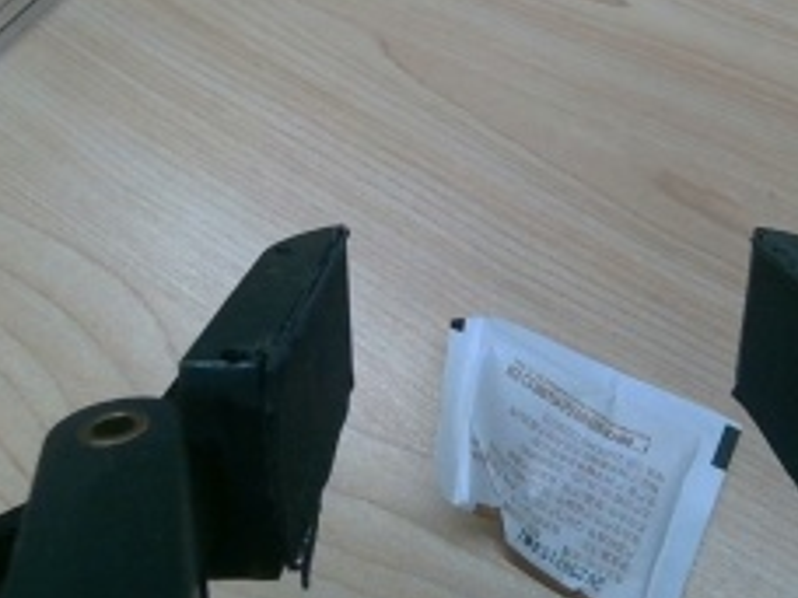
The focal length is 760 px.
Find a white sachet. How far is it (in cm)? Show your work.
Location: (582, 452)
Endpoints: (443, 422), (702, 537)
Apparent size = √((702 - 443)² + (537 - 422)²) = 283 px
Physical size ≈ 6.0 cm
Distance from the camera = focal length · physical size / apparent size = 760 · 6.0 / 283 = 16.1 cm
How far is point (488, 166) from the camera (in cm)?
20.4
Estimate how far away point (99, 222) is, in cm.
19.7
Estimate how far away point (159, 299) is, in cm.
18.7
